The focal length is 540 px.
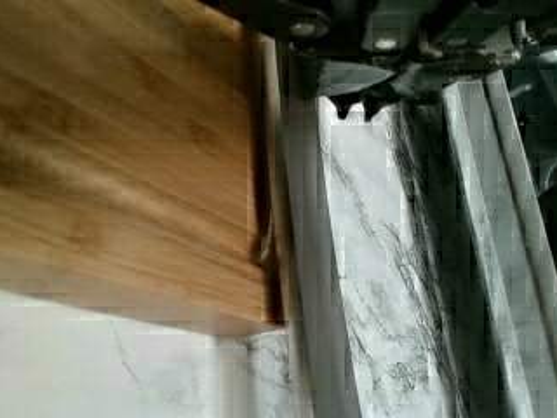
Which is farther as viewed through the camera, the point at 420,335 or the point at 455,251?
the point at 455,251

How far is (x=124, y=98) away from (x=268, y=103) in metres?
0.055

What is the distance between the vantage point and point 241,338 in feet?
0.520

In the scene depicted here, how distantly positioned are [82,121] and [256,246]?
5.7 cm

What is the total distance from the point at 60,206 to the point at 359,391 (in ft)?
0.502

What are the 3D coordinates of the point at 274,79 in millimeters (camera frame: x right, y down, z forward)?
(-1, -39, 163)

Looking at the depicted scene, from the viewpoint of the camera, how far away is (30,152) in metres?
0.093

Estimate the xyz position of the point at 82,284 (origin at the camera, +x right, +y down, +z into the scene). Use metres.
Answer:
(-0.038, 0.015, 0.102)

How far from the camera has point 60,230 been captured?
0.309ft

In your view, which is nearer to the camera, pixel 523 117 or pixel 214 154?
pixel 214 154

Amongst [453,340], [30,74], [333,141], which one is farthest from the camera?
[453,340]

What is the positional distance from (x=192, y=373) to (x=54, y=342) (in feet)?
0.134

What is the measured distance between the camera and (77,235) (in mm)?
97

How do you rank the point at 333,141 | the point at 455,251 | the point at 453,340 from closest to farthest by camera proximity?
the point at 333,141, the point at 453,340, the point at 455,251

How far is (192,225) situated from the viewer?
0.404ft

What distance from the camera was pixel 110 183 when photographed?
0.106 metres

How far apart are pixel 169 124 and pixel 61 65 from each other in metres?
0.029

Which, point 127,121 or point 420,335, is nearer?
point 127,121

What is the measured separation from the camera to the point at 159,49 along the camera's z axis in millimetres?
129

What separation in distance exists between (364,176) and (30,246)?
0.204 meters

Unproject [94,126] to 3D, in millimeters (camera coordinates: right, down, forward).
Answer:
(-37, -17, 106)

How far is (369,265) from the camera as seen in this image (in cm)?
25.0

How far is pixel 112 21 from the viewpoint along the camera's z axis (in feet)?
0.385
